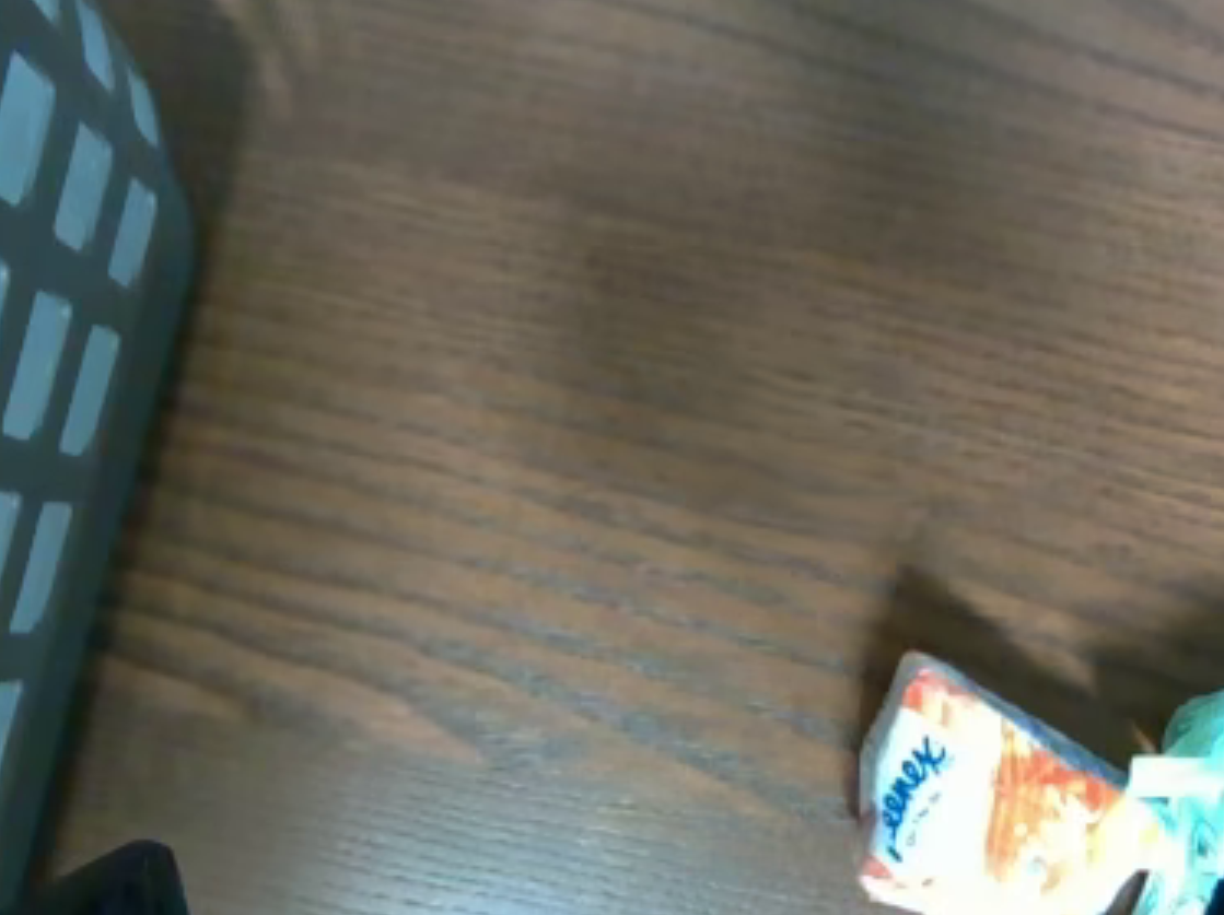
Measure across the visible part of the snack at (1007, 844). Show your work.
Real span ≈ 5.7 cm
Opposite edges: (863, 757), (1107, 905)
Span in the image = √((1107 − 863)² + (905 − 757)²) = 285 px
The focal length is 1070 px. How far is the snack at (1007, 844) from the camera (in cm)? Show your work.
Depth = focal length × real span / span in the image = 1070 × 5.7 / 285 = 21.4 cm
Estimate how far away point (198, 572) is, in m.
0.259
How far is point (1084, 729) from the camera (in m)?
0.259
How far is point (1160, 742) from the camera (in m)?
0.259
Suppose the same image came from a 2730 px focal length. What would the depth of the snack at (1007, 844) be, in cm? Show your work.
Depth = focal length × real span / span in the image = 2730 × 5.7 / 285 = 54.6 cm
